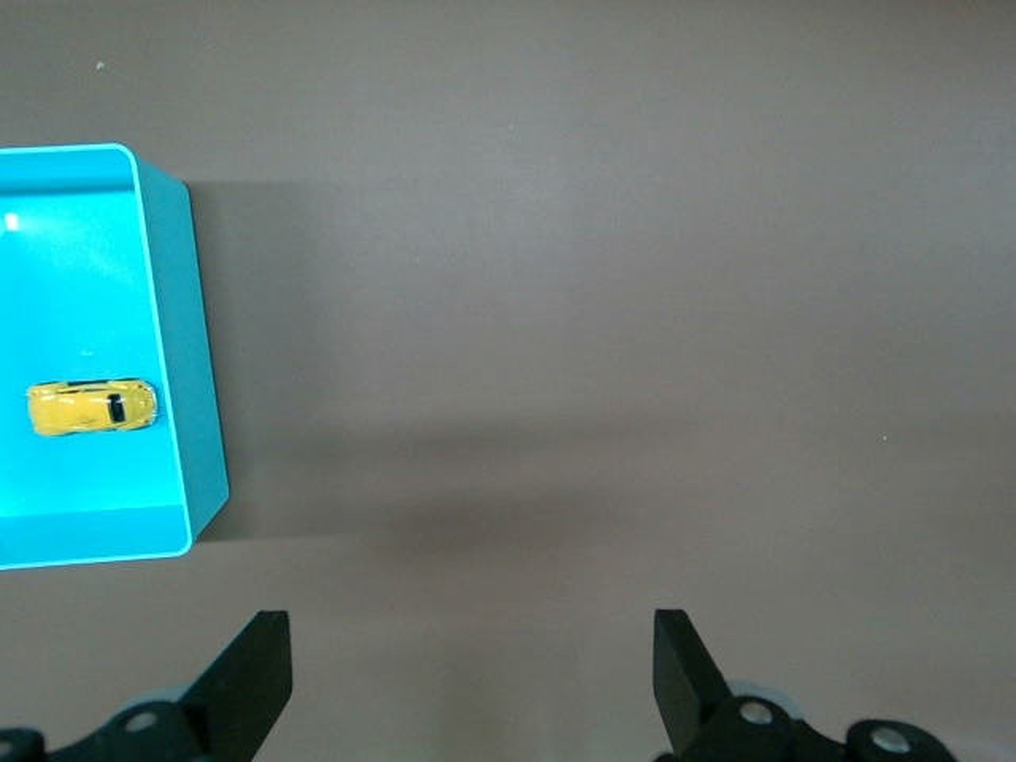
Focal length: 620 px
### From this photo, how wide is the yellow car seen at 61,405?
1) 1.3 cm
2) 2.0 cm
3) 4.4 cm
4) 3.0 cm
3) 4.4 cm

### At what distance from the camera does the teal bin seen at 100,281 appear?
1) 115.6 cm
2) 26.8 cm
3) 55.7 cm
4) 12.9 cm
3) 55.7 cm

